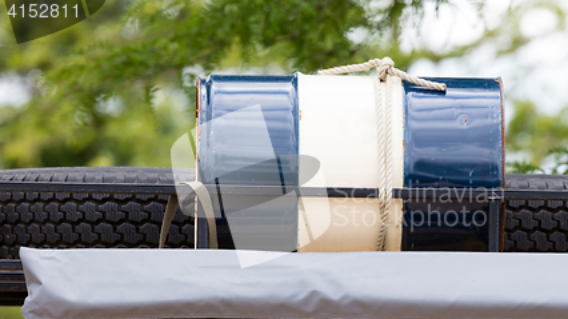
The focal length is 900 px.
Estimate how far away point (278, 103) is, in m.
1.822
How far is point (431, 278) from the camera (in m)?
1.645
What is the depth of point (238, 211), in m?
1.797
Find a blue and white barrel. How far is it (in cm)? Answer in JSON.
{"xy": [348, 159], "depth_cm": 181.2}
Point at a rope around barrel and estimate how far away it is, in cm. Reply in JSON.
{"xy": [384, 127], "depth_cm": 181.7}
